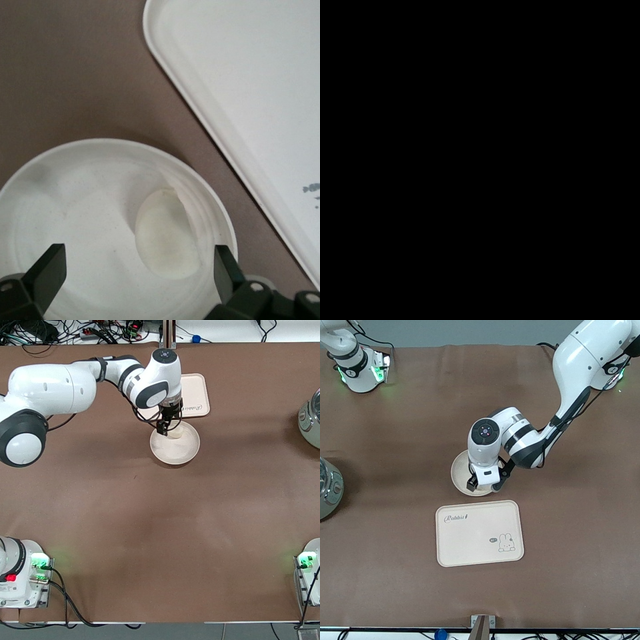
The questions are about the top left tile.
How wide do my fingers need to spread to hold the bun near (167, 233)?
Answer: 4.1 centimetres
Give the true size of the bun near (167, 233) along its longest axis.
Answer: 6.4 centimetres
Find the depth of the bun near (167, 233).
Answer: 18.0 centimetres
